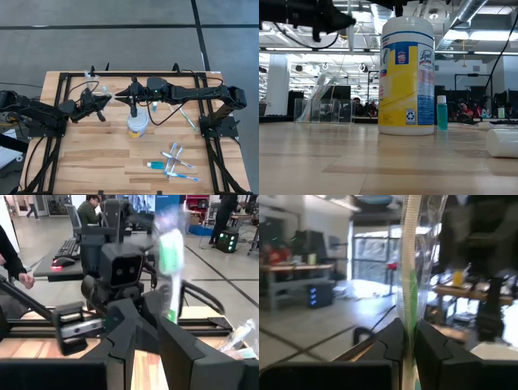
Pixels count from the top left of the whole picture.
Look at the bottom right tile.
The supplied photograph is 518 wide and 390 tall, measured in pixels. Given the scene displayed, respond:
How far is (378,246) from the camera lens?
4.838m

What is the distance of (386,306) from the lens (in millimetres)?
3834

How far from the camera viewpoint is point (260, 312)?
318.5cm

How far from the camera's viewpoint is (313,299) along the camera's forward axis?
3.480 m

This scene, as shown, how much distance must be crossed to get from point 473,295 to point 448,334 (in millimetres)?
1141

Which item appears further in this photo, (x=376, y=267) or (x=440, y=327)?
(x=376, y=267)

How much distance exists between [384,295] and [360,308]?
1.165m

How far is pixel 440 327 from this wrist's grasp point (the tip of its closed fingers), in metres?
0.763

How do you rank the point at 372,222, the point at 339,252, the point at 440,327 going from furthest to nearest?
the point at 372,222 → the point at 339,252 → the point at 440,327

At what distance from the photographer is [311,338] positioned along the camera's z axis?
236.1cm

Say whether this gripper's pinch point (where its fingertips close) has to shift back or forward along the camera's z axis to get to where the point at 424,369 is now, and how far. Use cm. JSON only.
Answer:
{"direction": "back", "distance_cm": 3.5}

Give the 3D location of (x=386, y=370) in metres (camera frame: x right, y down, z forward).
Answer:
(0.000, 0.015, 0.034)

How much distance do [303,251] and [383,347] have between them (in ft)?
13.735

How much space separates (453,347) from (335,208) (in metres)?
5.147

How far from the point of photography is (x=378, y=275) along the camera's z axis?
4973 millimetres

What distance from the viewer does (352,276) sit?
200.64 inches

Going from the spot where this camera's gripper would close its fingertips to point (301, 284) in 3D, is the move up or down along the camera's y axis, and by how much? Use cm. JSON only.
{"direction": "up", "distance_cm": 17.2}

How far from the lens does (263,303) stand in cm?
333.7

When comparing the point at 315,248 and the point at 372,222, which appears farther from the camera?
the point at 372,222

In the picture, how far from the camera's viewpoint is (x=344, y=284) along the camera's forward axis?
492.8 cm

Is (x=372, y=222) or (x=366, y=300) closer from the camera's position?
(x=366, y=300)

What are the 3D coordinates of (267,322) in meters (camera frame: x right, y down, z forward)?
(-1.930, 0.478, 2.801)

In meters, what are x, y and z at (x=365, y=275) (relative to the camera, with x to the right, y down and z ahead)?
(-0.639, -0.486, 5.042)

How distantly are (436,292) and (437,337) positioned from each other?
1837 mm

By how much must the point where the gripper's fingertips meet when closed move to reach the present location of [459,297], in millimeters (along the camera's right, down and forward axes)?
(713, 32, 1642)

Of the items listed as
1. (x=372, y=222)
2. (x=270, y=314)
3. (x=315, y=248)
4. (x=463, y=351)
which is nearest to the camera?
(x=463, y=351)

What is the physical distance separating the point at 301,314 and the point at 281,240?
181.2 cm
